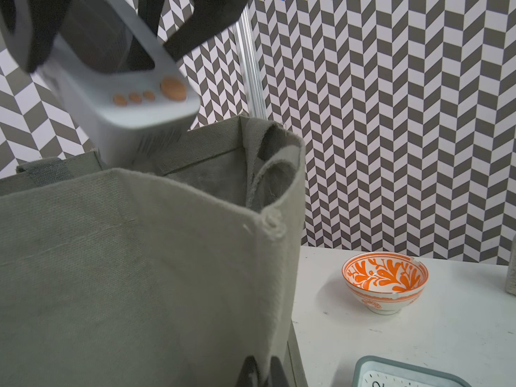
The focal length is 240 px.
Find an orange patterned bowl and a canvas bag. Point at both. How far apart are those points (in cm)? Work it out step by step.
Orange patterned bowl: at (386, 278), depth ≈ 38.7 cm
Canvas bag: at (88, 297), depth ≈ 13.1 cm
Difference across the image ≈ 32.5 cm
Depth difference = 38.7 - 13.1 = 25.6 cm
Distance = √(difference across the image² + depth difference²) = √(32.5² + 25.6²) = 41.4 cm
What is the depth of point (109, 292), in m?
0.135
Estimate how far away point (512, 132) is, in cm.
39.5
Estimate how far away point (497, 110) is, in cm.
39.6
